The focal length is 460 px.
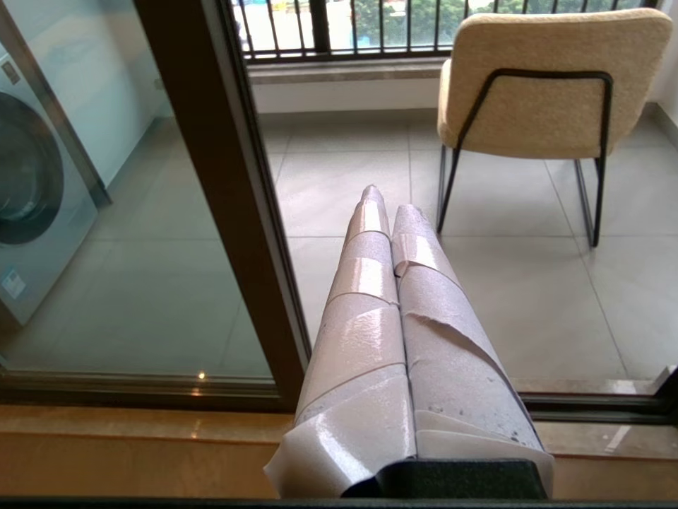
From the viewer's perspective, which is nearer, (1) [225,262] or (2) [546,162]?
(1) [225,262]

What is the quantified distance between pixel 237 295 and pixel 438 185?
1.236m

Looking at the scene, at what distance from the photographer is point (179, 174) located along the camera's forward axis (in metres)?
0.718

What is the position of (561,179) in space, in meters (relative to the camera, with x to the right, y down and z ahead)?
(0.930, -0.310, 1.906)

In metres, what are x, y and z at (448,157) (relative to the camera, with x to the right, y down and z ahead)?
(0.484, -0.427, 2.038)

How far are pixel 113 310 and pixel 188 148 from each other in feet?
1.765

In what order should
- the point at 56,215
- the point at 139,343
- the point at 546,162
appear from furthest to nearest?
the point at 546,162 → the point at 139,343 → the point at 56,215

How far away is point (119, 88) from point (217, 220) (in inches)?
9.25

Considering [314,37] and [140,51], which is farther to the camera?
[314,37]

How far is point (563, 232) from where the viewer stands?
1.696 m

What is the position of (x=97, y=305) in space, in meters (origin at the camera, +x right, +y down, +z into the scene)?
(-0.533, 0.114, 1.023)

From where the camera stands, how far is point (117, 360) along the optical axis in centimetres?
119.0

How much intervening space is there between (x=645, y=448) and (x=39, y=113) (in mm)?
1422

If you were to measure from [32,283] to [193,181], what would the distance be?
516mm

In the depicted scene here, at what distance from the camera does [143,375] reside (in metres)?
1.237

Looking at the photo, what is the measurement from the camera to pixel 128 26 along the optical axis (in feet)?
1.819

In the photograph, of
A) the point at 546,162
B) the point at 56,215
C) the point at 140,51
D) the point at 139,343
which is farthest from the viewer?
the point at 546,162

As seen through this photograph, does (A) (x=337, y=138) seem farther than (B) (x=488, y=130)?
Yes

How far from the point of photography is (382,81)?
2206 millimetres

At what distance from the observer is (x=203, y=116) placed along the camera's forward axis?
2.054ft

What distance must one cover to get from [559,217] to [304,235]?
0.986 m

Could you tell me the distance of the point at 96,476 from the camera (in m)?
1.180

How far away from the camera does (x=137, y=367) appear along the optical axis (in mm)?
1208
